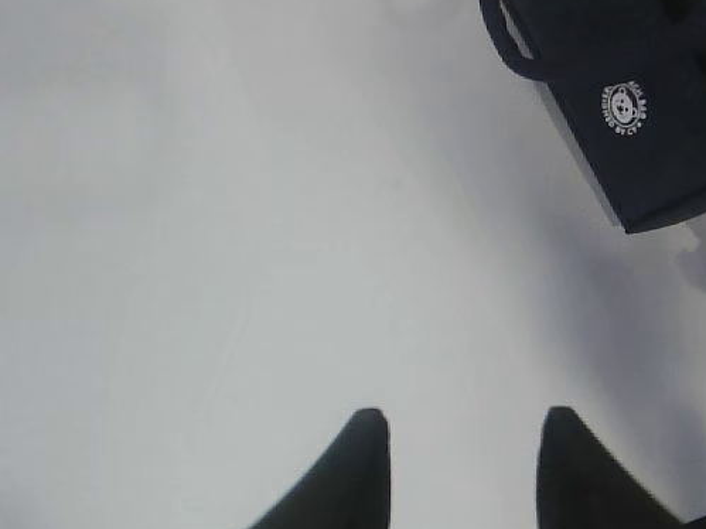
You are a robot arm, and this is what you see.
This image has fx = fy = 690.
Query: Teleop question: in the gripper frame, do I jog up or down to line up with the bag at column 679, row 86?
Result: It's up.
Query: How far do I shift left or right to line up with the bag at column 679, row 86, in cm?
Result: 11.6 cm to the right or so.
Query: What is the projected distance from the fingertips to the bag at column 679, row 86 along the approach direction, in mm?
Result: Something like 283 mm.
